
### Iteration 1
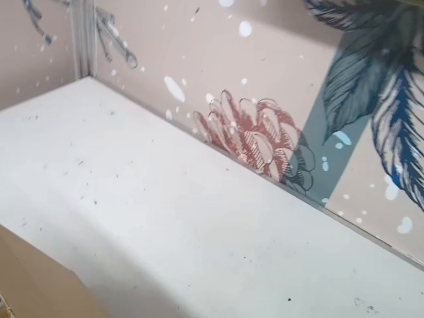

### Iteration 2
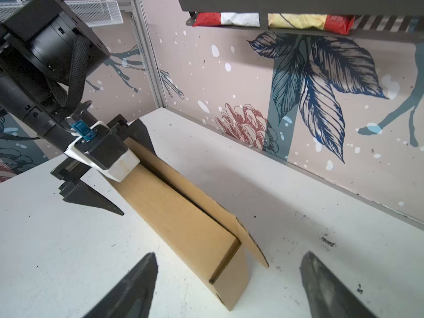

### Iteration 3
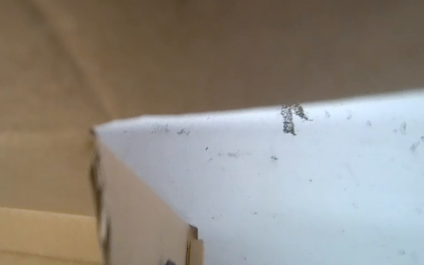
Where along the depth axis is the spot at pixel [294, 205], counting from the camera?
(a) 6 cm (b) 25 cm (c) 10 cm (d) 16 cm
(b)

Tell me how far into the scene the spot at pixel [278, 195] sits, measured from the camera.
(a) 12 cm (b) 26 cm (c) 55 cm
(b)

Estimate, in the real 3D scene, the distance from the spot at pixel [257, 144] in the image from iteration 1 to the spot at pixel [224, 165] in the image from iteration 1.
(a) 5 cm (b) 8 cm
(b)

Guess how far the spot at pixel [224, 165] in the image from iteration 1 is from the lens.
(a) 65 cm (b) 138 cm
(a)

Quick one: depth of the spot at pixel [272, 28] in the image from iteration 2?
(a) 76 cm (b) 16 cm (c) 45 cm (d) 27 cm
(d)

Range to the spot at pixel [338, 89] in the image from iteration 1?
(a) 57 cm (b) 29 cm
(a)

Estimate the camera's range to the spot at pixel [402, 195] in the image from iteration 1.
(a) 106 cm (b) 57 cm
(b)

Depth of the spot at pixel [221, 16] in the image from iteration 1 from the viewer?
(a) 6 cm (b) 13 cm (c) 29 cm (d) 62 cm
(d)

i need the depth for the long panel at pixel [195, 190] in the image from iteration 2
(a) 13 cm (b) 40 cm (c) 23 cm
(c)

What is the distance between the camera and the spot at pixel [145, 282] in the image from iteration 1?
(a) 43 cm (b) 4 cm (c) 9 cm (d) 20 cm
(a)

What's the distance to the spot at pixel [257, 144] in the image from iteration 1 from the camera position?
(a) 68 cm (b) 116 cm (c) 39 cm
(a)

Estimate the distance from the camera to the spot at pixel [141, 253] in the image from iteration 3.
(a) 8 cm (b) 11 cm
(a)

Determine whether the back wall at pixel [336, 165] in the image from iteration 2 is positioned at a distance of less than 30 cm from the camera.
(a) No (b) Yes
(a)

